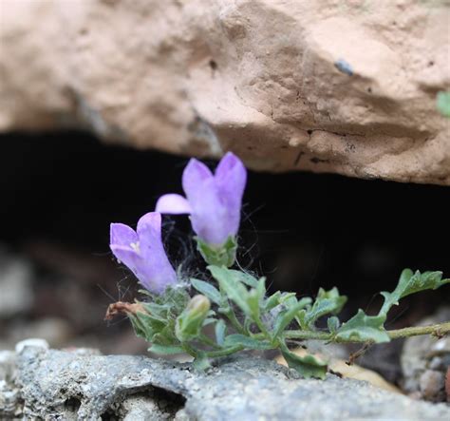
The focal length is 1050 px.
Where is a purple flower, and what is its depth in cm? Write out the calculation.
Pixel: (210, 199)
Endpoints: (195, 231), (232, 153)
Span in the image = √((232 − 195)² + (231 − 153)²) = 86 px
Physical span ≈ 1.9 cm
Depth = focal length × physical span / span in the image = 1050 × 1.9 / 86 = 23.2 cm
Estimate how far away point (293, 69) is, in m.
0.25
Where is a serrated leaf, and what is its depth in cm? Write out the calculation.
Pixel: (363, 329)
Endpoints: (337, 331), (384, 328)
Span in the image = √((384 − 337)² + (331 − 328)²) = 47 px
Physical span ≈ 1.0 cm
Depth = focal length × physical span / span in the image = 1050 × 1.0 / 47 = 22.3 cm
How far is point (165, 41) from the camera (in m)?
0.29
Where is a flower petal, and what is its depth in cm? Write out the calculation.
Pixel: (232, 188)
Endpoints: (230, 152), (234, 234)
Span in the image = √((234 − 230)² + (234 − 152)²) = 82 px
Physical span ≈ 1.8 cm
Depth = focal length × physical span / span in the image = 1050 × 1.8 / 82 = 23.0 cm
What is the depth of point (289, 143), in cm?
26.2
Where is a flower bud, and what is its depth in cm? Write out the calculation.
Pixel: (192, 318)
Endpoints: (180, 341), (204, 296)
Span in the image = √((204 − 180)² + (341 − 296)²) = 51 px
Physical span ≈ 1.1 cm
Depth = focal length × physical span / span in the image = 1050 × 1.1 / 51 = 22.6 cm
